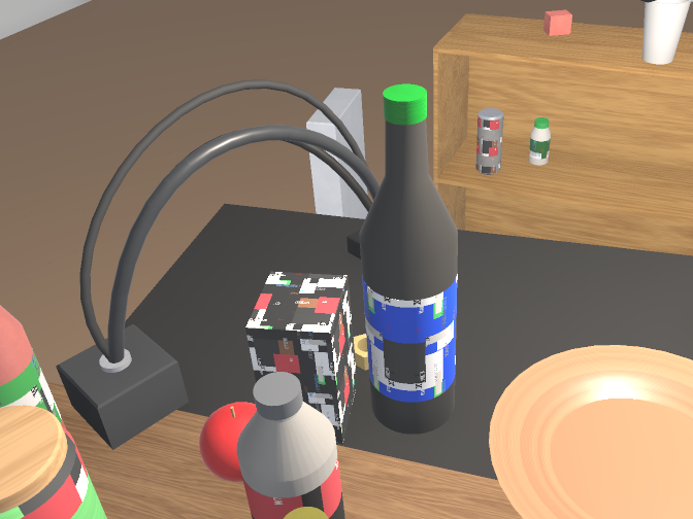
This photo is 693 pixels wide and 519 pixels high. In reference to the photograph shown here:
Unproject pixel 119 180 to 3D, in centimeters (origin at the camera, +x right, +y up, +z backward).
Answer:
(-18.6, 6.5, -62.3)

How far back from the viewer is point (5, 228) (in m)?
2.670

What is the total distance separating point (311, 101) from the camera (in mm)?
741

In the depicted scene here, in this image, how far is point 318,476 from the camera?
0.484 m

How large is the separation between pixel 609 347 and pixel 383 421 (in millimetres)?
225

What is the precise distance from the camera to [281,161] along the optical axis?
2.947 m

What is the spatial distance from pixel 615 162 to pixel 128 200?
1818 mm

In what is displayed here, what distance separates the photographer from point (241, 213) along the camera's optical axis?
970 millimetres

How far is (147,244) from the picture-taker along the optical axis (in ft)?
8.270

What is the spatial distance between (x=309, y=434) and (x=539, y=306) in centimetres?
37.8

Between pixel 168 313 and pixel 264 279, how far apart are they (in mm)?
111

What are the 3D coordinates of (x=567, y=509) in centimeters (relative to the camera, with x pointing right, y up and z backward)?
(17.0, -19.2, -56.2)

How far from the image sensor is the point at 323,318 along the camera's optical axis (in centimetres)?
58.2

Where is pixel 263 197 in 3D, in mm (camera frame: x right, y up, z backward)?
(-301, 227, -2726)

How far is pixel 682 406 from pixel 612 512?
13.6 cm

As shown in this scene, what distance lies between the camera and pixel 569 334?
73.7 cm

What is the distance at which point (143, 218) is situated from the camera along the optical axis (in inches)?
23.54
